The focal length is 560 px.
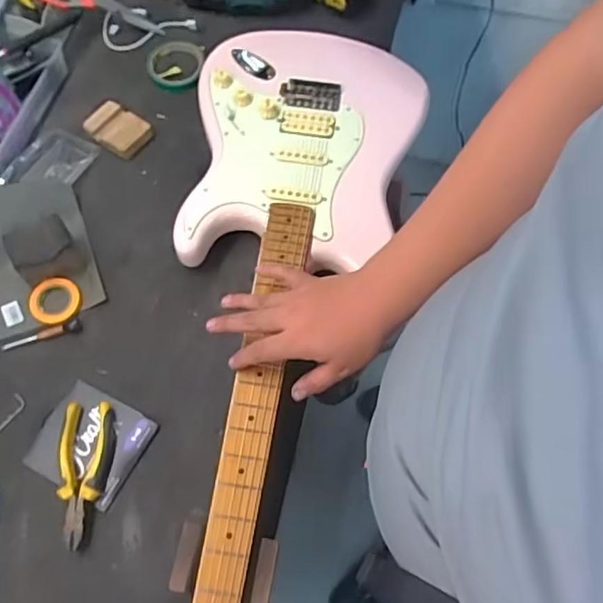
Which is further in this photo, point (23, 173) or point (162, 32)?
point (162, 32)

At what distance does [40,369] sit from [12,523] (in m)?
0.175

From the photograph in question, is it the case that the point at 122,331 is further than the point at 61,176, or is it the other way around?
the point at 61,176

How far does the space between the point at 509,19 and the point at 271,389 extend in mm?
1133

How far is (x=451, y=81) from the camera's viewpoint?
1.416 m

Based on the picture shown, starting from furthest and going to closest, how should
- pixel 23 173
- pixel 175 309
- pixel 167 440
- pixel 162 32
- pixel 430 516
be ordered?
pixel 162 32, pixel 23 173, pixel 175 309, pixel 167 440, pixel 430 516

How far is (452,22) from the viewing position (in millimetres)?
1309

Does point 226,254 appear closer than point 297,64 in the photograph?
Yes

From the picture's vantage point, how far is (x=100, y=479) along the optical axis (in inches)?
23.13

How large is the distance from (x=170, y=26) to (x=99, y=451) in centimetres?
65.8

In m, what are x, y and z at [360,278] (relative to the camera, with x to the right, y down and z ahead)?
(0.055, -0.021, 0.536)

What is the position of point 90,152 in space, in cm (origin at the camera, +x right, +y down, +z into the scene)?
(-29.4, -20.5, 78.4)

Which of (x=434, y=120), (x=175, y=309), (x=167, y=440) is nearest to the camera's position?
(x=167, y=440)

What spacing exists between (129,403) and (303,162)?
367 millimetres

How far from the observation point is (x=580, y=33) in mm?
375

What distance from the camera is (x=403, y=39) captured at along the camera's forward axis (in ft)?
4.359

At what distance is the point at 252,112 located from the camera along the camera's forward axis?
0.756 m

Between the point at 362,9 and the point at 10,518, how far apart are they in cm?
88.4

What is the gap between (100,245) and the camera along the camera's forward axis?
0.724 m

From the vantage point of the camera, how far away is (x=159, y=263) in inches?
28.63

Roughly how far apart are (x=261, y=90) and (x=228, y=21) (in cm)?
21.0

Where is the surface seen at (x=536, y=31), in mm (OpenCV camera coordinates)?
(529, -607, 1329)

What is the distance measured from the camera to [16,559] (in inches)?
21.80
